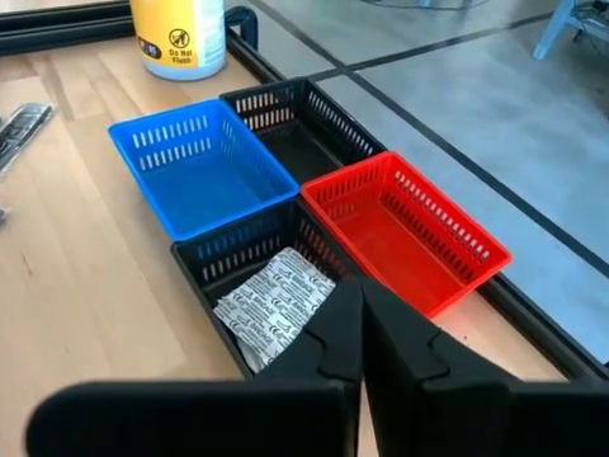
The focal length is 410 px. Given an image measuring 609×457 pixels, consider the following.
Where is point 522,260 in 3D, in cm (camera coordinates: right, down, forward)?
(80.9, 12.0, 149.1)

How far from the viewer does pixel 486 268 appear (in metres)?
0.340

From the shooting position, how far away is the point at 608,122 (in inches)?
86.92

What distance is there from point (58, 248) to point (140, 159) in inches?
4.30

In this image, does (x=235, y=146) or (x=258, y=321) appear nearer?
(x=258, y=321)

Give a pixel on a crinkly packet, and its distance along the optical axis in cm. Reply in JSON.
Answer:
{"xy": [272, 302], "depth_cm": 31.6}

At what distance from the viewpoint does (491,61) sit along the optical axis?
8.364ft

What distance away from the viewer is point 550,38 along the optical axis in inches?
102.10

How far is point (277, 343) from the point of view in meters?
0.290

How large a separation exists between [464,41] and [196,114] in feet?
9.269

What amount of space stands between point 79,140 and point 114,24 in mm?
233

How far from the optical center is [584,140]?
206.9 cm

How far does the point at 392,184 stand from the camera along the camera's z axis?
40.6cm

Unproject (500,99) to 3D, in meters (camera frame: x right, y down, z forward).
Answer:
(1.095, -0.718, 2.239)

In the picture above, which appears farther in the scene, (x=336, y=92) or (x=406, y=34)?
(x=406, y=34)

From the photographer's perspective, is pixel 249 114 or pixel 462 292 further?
pixel 249 114

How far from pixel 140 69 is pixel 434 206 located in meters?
0.419

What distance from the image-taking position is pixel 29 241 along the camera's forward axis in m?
0.356
